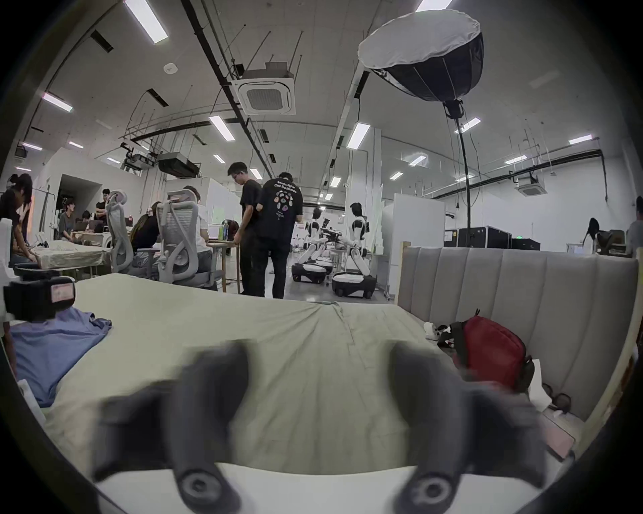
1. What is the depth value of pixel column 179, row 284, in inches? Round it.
I'd say 46 inches.
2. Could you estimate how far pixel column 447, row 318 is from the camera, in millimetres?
Estimated at 620 millimetres.
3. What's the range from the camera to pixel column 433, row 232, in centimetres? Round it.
The depth is 287 centimetres.
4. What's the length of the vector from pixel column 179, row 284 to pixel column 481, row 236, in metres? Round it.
My estimate is 4.59 metres.
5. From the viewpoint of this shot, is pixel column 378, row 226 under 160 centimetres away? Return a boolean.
False
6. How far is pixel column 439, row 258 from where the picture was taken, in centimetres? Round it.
Pixel column 439, row 258 sits about 71 centimetres away.
